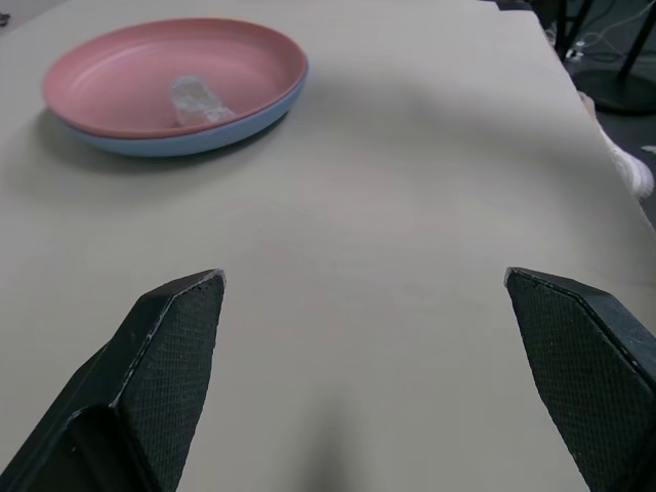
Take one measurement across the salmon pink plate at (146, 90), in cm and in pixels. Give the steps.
Real span: about 18.0 cm
Edge pixels: (44, 102), (306, 72)
Span in the image = sqrt((306 - 44)^2 + (102 - 72)^2) = 264 px
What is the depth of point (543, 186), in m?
0.245
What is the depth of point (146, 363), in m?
0.062
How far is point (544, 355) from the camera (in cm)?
8.4
